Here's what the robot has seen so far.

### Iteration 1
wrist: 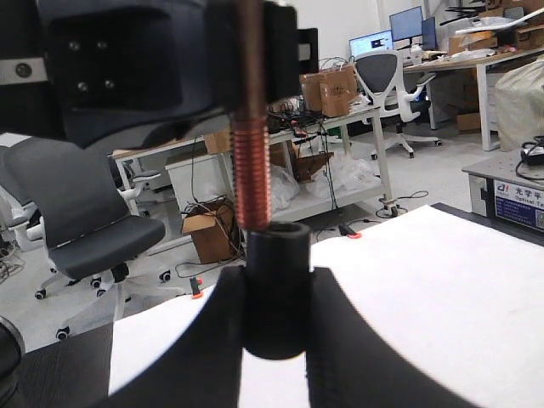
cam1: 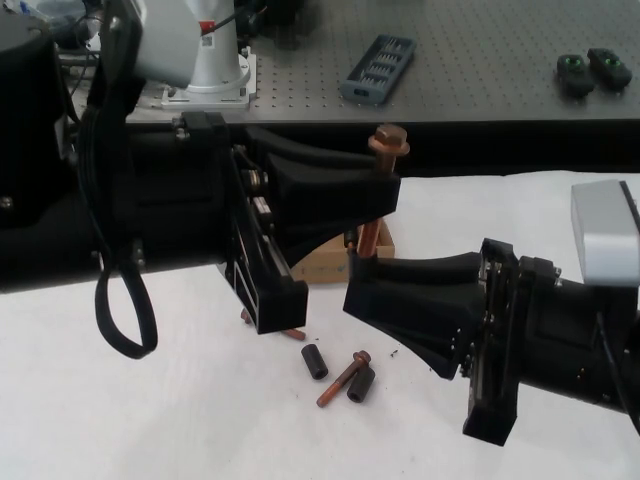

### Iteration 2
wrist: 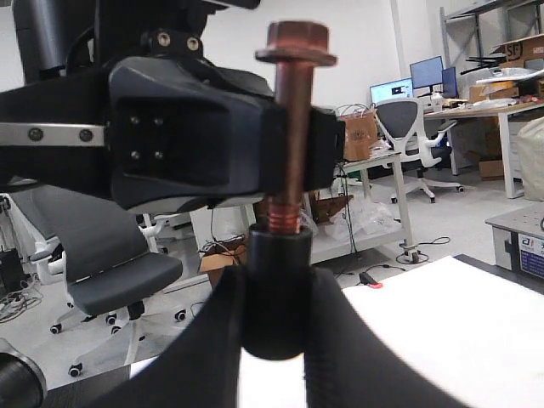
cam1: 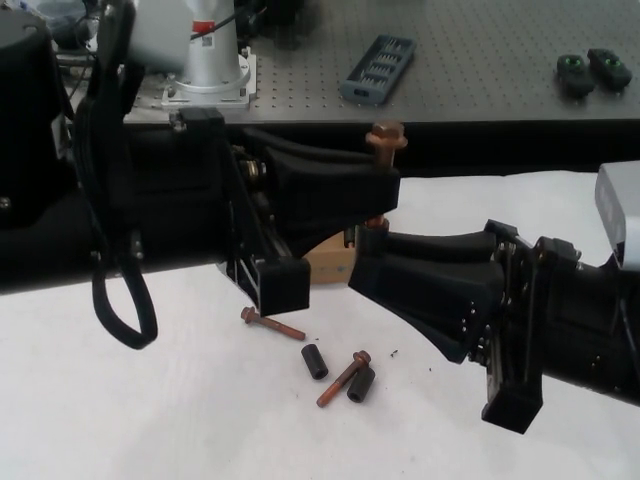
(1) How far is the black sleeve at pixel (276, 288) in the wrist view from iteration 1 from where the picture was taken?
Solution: It's 10 centimetres away.
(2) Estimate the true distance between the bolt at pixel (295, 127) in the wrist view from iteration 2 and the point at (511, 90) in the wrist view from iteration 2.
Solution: Roughly 379 centimetres.
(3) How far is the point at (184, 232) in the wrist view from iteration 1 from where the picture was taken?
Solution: It's about 238 centimetres away.
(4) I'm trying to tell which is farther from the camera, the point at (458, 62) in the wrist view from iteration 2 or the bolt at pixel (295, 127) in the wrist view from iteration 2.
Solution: The point at (458, 62) in the wrist view from iteration 2 is deeper.
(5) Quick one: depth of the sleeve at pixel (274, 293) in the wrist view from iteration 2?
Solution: Approximately 10 centimetres.
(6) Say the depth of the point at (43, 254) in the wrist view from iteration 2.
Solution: I'd say 229 centimetres.
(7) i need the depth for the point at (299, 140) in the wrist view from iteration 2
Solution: Estimated at 10 centimetres.
